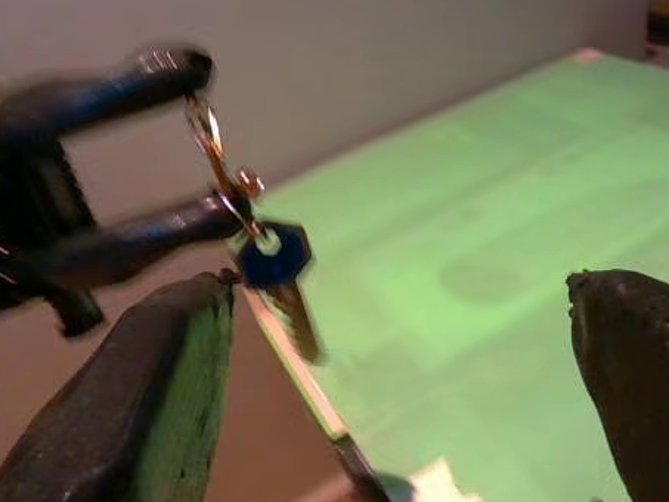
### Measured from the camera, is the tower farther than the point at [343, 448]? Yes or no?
This photo doesn't show any tower.

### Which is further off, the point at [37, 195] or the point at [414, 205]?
The point at [414, 205].

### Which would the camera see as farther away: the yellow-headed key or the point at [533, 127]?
I don't see a yellow-headed key.

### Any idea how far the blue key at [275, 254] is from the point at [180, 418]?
9.6cm.

